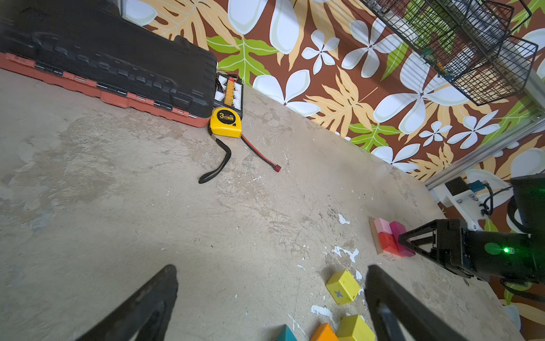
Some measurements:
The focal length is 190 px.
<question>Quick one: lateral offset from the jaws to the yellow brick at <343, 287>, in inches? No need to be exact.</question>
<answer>Right 4 inches</answer>
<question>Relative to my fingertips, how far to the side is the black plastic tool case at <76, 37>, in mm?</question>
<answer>Left 252 millimeters</answer>
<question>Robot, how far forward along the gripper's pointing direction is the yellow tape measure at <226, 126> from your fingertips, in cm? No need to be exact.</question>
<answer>28 centimeters</answer>
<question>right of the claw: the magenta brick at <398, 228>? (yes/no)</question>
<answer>Yes</answer>
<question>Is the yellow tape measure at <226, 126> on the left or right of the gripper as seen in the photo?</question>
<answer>Left</answer>
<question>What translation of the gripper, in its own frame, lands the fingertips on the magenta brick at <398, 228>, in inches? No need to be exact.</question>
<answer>Right 10 inches, down 8 inches, forward 9 inches</answer>
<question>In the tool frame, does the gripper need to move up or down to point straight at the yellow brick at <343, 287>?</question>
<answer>Down</answer>
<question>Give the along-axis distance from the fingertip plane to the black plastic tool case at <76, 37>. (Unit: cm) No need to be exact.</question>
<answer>24 centimeters</answer>
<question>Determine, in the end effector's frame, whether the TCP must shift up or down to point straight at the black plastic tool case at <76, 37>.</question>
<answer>Up</answer>
